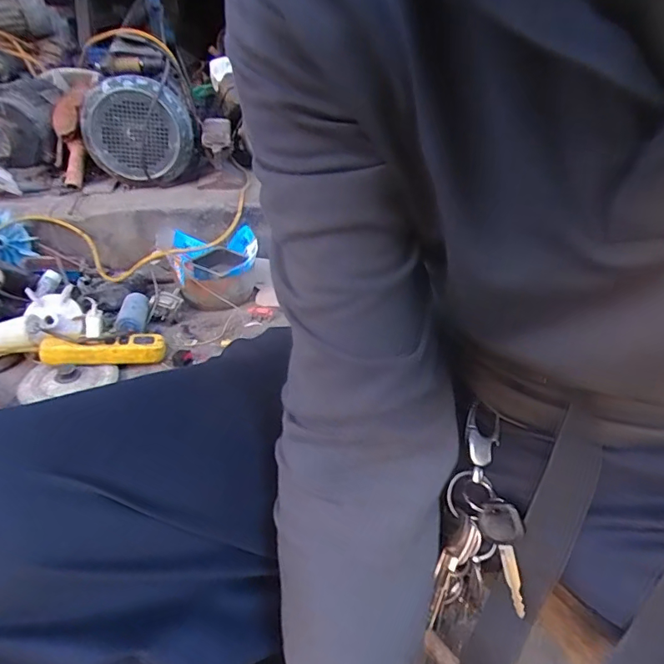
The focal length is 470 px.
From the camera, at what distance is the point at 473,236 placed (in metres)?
0.218

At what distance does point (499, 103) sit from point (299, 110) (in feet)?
0.282

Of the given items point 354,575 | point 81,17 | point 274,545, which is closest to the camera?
point 354,575

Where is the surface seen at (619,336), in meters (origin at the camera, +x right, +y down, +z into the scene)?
(0.147, 0.002, 0.241)

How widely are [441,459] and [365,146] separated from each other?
0.547 ft

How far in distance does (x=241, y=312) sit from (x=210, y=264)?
0.501 feet

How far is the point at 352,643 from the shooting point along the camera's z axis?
250 mm

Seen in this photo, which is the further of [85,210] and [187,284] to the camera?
[85,210]

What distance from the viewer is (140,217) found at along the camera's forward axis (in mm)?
1090

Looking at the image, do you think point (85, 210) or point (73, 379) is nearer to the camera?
point (73, 379)

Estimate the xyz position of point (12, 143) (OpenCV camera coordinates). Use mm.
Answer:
(-737, -435, 1084)

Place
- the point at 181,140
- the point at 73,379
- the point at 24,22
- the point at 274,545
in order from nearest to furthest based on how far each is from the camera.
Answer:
the point at 274,545, the point at 73,379, the point at 181,140, the point at 24,22

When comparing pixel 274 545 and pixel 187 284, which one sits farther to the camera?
pixel 187 284

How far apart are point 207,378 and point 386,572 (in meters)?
0.161

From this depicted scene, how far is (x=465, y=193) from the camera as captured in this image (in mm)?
210

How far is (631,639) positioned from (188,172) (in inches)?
51.46

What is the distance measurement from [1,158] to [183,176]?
0.408 meters

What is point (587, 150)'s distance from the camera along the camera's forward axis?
185 mm

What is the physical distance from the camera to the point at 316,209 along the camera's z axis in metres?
0.226

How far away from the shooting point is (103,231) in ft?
3.547

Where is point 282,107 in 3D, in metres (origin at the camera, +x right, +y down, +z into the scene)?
(-0.023, -0.102, 0.214)

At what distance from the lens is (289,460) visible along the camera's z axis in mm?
265

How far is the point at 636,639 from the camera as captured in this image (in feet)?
0.946
